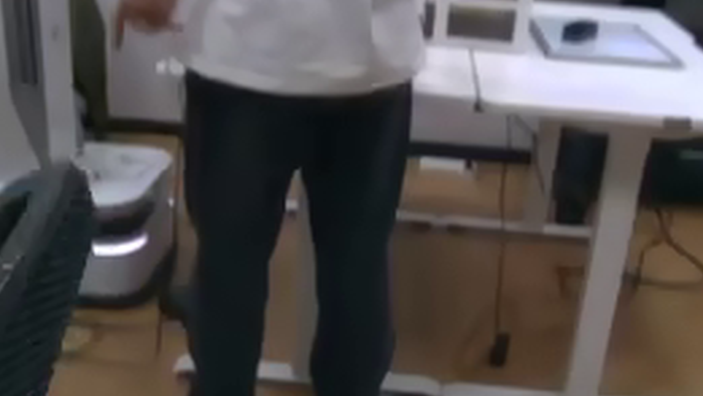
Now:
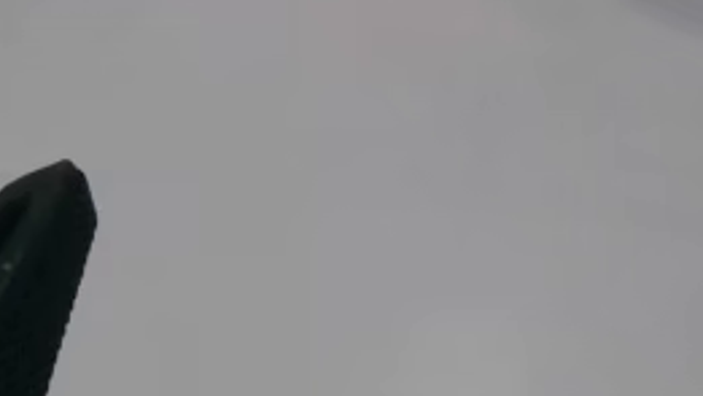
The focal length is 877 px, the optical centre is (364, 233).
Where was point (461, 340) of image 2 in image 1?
out of view
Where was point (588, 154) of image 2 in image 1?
out of view
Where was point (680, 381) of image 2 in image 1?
out of view
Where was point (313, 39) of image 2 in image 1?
out of view
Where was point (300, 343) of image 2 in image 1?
out of view
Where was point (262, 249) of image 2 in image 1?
out of view
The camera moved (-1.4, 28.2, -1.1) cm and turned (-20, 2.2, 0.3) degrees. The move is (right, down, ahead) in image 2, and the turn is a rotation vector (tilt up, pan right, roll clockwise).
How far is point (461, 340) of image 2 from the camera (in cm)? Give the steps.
Same point in image 1: out of view, so can't triangulate
Depth by eye ~ 28.8 cm
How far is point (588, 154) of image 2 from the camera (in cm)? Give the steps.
Same point in image 1: out of view, so can't triangulate
Depth by eye ~ 36.3 cm
